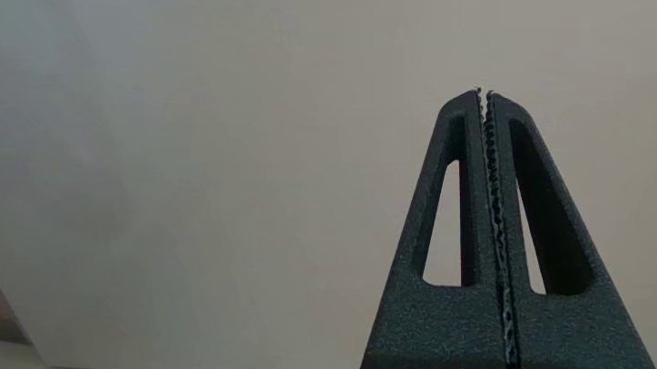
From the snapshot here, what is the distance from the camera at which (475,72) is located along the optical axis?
0.451 metres

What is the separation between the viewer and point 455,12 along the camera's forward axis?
41.8 centimetres

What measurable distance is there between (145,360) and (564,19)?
701mm

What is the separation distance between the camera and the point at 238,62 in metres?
0.485

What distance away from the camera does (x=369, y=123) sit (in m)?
0.505

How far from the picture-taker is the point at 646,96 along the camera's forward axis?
0.432 m

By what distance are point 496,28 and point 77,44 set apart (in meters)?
0.337

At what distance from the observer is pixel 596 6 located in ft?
1.289

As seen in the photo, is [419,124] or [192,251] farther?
[192,251]

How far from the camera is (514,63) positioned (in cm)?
43.9

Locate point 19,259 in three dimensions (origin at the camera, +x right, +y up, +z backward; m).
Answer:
(-0.344, -0.083, -0.738)

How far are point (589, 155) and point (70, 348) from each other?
0.722 metres

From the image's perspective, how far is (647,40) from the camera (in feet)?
1.316

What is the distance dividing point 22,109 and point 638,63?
53.1cm

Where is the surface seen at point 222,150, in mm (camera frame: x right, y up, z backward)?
(-92, 33, -554)

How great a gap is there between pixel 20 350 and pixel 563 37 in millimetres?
877

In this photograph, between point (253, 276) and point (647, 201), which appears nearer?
point (647, 201)

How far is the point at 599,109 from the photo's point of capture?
1.476 feet

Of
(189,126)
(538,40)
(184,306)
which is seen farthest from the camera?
(184,306)

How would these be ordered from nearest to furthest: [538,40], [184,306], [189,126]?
[538,40] → [189,126] → [184,306]

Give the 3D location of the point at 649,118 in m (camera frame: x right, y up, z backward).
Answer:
(0.265, 0.054, -0.444)

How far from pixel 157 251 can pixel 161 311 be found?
0.115 m

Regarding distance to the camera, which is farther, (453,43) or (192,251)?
(192,251)
